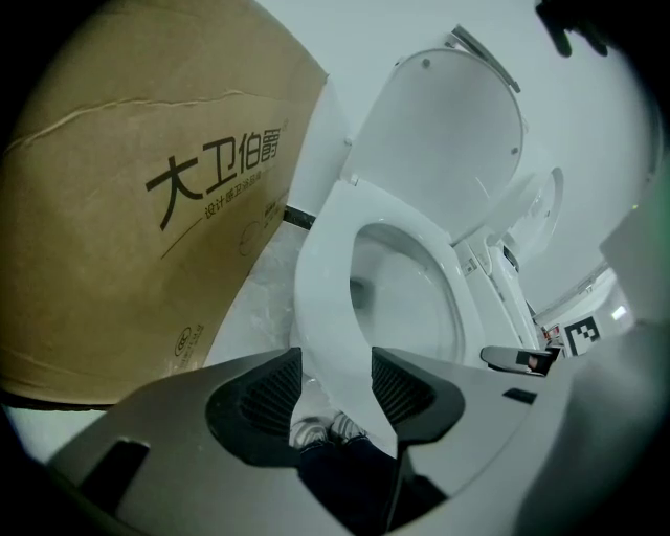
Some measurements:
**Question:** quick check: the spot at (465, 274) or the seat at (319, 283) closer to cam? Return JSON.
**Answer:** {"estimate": "seat at (319, 283)"}

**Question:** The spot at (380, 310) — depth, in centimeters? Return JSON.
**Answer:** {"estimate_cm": 41.2}

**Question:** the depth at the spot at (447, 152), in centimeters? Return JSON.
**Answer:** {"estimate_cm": 24.5}

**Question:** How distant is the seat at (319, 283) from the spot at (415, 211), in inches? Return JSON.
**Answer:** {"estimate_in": 12.5}

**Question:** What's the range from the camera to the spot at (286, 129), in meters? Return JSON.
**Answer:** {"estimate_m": 0.324}

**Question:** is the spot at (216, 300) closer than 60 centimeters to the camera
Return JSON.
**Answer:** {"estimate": true}

